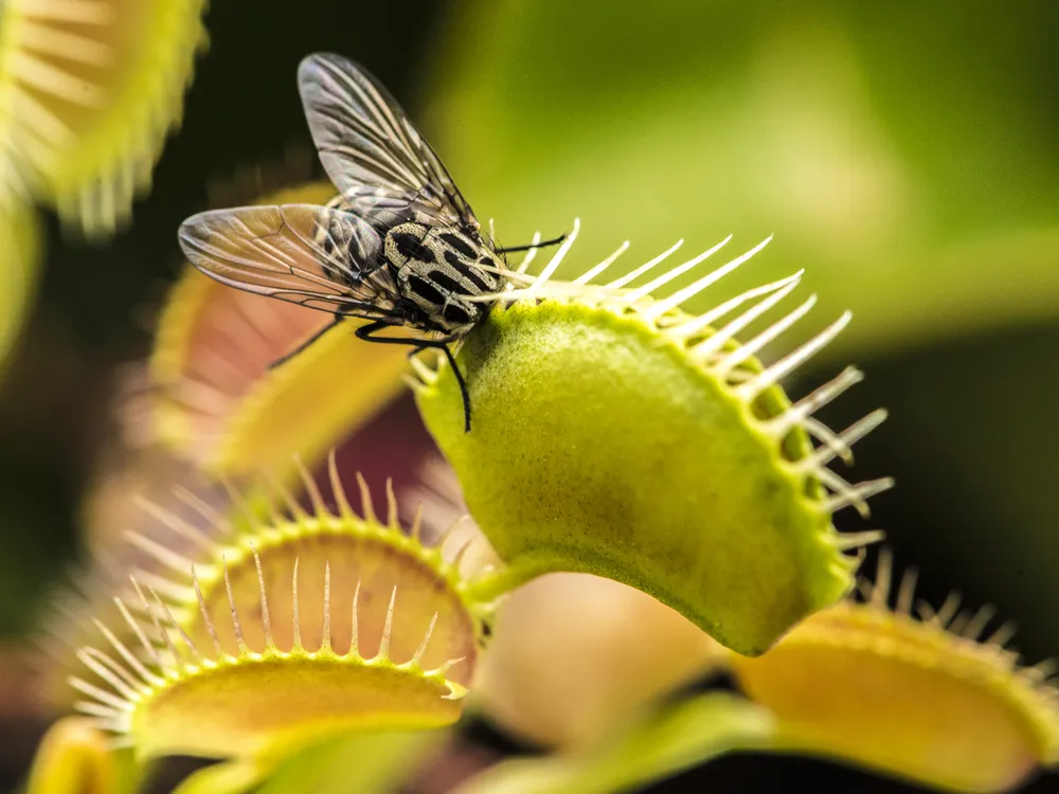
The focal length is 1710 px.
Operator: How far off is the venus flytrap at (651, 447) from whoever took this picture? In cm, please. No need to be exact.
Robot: 5cm
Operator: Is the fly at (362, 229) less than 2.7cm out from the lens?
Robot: No
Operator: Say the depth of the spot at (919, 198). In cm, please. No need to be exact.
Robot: 8cm
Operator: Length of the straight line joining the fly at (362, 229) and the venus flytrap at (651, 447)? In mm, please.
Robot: 16mm
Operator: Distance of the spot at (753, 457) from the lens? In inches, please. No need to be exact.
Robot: 2in
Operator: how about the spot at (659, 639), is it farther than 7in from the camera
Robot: No
